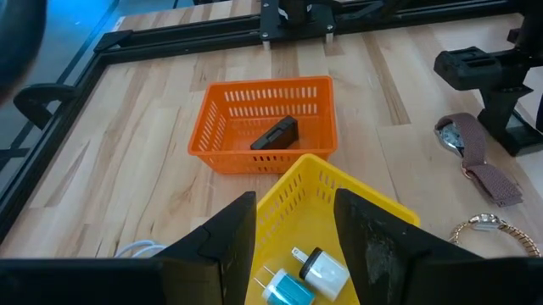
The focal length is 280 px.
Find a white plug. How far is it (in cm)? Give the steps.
Location: (321, 270)
Endpoints: (291, 250), (343, 287)
Apparent span = √((343 - 291)² + (287 - 250)²) = 64 px
Actual span ≈ 5.3 cm
Depth = focal length · actual span / apparent span = 280 · 5.3 / 64 = 23.2 cm
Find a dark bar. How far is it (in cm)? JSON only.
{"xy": [276, 134], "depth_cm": 32.1}
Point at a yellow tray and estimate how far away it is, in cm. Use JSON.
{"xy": [314, 191], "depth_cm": 28.6}
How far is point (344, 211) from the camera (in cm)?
9.4
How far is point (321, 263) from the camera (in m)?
0.226
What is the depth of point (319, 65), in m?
0.432
